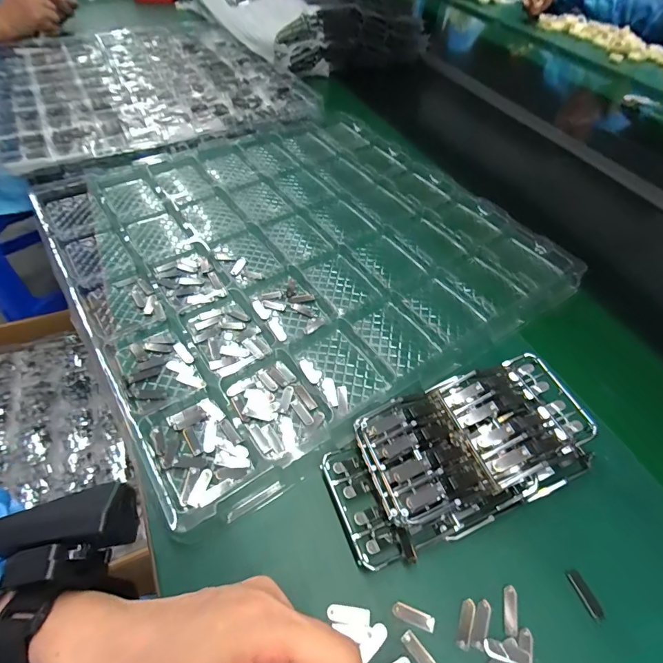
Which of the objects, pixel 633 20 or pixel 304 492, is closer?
pixel 304 492

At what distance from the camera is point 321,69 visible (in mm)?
845

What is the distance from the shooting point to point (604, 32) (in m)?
1.11

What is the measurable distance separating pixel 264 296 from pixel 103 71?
2.110ft

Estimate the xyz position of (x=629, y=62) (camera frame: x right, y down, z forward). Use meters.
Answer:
(0.802, -0.724, 1.046)

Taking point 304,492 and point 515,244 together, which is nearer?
point 304,492

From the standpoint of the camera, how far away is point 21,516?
210 millimetres

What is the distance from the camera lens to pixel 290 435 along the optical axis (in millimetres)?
334

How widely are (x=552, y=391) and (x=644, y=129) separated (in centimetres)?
151.3

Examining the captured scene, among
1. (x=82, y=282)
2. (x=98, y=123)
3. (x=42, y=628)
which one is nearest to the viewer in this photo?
(x=42, y=628)

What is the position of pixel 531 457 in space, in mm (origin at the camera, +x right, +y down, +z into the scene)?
(147, 93, 286)

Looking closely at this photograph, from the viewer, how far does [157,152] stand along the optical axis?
57.8cm

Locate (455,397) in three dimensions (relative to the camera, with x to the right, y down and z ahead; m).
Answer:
(0.105, 0.056, 0.329)

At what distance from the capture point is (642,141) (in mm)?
1352

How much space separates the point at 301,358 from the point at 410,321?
12.6cm

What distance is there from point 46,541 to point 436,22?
190.2cm

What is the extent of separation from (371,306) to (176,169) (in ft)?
1.25

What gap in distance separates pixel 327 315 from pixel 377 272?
91 mm

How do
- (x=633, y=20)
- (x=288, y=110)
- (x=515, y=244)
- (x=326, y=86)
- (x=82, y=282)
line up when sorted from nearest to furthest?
(x=82, y=282) → (x=515, y=244) → (x=288, y=110) → (x=326, y=86) → (x=633, y=20)

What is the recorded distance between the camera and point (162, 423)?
336 millimetres

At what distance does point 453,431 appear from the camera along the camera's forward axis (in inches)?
12.29

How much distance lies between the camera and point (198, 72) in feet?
2.46

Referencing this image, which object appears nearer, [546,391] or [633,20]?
[546,391]
